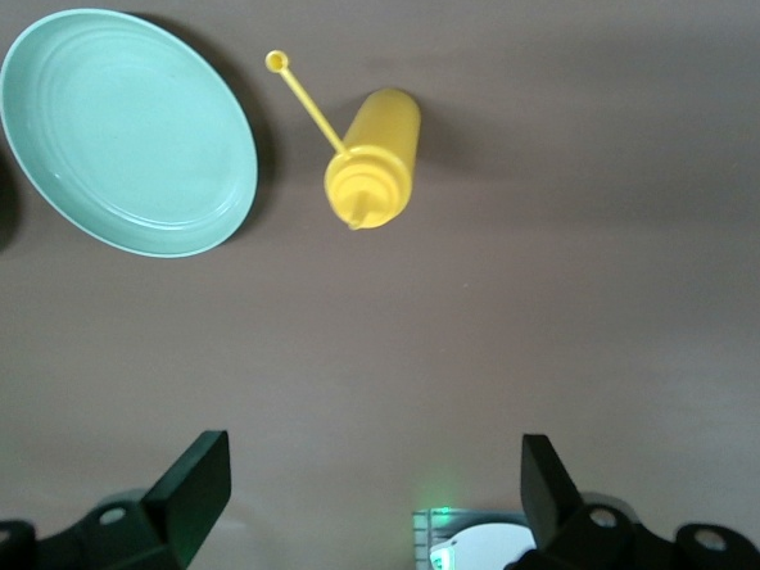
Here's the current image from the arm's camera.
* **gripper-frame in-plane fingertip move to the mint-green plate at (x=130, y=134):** Left by 21.9 centimeters, up by 13.7 centimeters.
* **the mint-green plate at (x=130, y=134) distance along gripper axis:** 26.0 centimeters.
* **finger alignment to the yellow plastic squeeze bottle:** Left by 1.1 centimeters, up by 9.4 centimeters.
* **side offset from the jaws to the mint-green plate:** Left by 21.9 centimeters.
